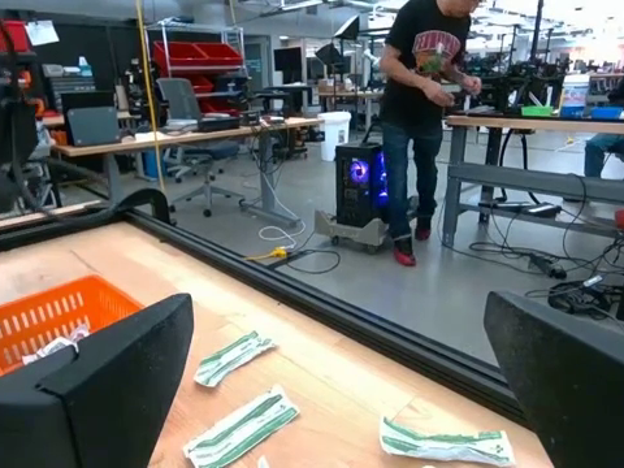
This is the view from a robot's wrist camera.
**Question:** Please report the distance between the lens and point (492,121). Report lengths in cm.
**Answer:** The camera is 161.7 centimeters from point (492,121).

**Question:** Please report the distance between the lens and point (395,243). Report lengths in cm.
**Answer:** The camera is 224.4 centimeters from point (395,243).

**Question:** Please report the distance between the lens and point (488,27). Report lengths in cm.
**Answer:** The camera is 347.1 centimeters from point (488,27).

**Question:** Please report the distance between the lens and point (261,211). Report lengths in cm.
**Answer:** The camera is 291.7 centimeters from point (261,211).

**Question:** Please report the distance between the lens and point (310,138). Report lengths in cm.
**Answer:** The camera is 375.6 centimeters from point (310,138).

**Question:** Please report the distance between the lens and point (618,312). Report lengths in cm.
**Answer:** The camera is 167.4 centimeters from point (618,312).

